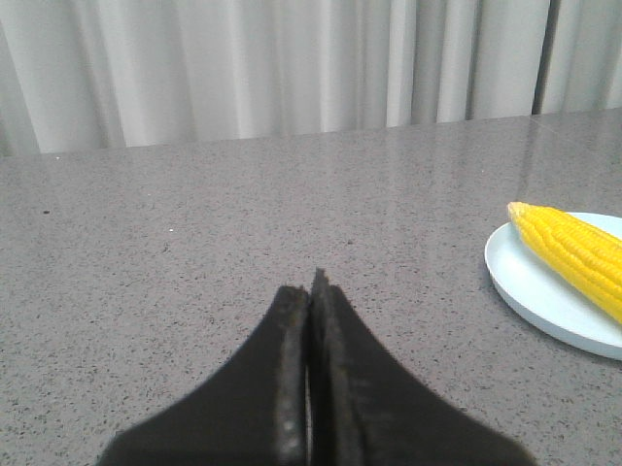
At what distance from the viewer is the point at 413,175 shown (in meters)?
0.603

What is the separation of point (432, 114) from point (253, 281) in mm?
504

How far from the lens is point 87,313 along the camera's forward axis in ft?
1.276

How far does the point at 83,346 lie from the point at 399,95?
1.895ft

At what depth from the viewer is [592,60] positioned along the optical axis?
0.778m

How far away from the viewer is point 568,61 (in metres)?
0.767

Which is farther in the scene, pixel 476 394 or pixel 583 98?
pixel 583 98

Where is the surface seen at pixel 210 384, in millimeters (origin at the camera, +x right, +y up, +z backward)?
(-16, -27, -74)

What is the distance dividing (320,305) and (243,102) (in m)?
0.658

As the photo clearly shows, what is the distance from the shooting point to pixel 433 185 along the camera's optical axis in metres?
0.574

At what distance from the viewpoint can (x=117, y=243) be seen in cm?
48.6

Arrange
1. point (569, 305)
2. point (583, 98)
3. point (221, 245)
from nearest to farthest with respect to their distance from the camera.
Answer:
point (569, 305), point (221, 245), point (583, 98)

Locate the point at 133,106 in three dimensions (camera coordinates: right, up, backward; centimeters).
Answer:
(-26.5, 15.6, -71.2)

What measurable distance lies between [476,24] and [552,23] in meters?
0.119

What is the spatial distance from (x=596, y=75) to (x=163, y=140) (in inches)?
27.90

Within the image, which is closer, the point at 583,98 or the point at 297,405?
the point at 297,405

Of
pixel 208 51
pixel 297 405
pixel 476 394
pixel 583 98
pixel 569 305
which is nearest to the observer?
pixel 297 405

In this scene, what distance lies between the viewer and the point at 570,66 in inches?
30.40

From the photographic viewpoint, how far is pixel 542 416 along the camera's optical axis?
285mm

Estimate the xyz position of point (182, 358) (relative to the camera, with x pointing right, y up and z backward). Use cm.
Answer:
(-9.2, -10.4, -33.9)

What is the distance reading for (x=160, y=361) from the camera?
13.29 inches

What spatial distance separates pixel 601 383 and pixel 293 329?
11.53 inches
